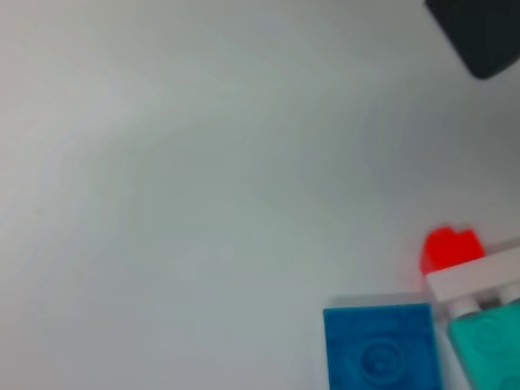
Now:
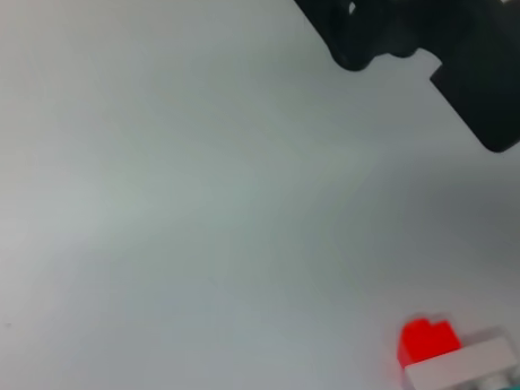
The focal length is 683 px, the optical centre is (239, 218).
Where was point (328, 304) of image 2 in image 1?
[357, 207]
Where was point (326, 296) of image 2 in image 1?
[355, 200]
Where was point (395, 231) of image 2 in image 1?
[431, 140]
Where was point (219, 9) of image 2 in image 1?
out of view
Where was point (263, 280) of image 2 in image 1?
[295, 180]
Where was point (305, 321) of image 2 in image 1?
[333, 222]
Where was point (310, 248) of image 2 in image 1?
[344, 151]
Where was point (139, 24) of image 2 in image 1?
out of view
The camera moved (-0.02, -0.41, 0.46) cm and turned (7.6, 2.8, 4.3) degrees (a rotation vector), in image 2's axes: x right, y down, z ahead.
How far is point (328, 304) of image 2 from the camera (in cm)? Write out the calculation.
In image 1: (357, 207)
Lens distortion: small
Corrected for the turn = (357, 207) rotated by (-7.6, -2.8, -4.3) degrees = (326, 290)
Parallax in y = 290 − 304 = -14 px
Pixels from centre = 290 − 218 = 72 px
Depth = (focal length × move down − pixels from centre × move ahead) / parallax = (683 × (-0.41) − 72 × 0.46) / (-14) = (-280.03 − 33.12) / (-14) = -313.15 / (-14) = 22.4 cm
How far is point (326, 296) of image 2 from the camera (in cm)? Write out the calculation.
In image 1: (355, 200)
Lens distortion: small
Corrected for the turn = (355, 200) rotated by (-7.6, -2.8, -4.3) degrees = (323, 283)
Parallax in y = 283 − 296 = -13 px
Pixels from centre = 283 − 218 = 65 px
Depth = (focal length × move down − pixels from centre × move ahead) / parallax = (683 × (-0.41) − 65 × 0.46) / (-13) = (-280.03 − 29.9) / (-13) = -309.93 / (-13) = 23.8 cm
